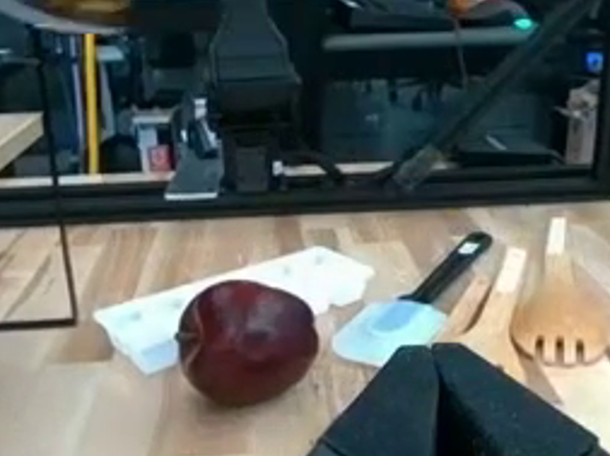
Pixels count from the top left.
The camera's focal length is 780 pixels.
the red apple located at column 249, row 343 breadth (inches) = 3
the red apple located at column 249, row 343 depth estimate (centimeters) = 43
